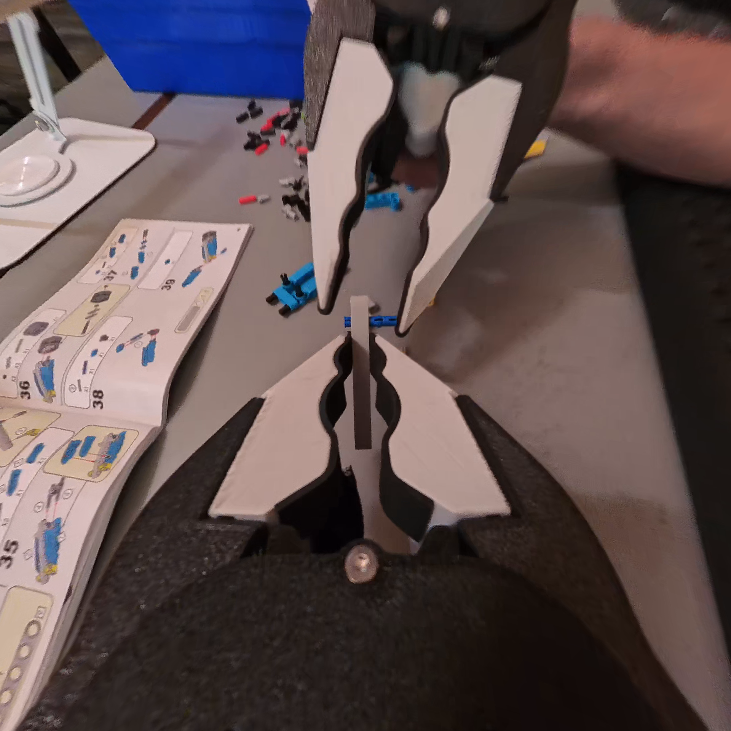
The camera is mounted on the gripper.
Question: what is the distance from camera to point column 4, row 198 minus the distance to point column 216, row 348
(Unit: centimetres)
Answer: Point column 4, row 198 is farther by 8.1 cm.

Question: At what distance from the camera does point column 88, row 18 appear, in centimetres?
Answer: Close to 34.3 cm.

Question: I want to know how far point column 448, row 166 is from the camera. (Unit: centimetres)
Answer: Looks like 12.2 cm.

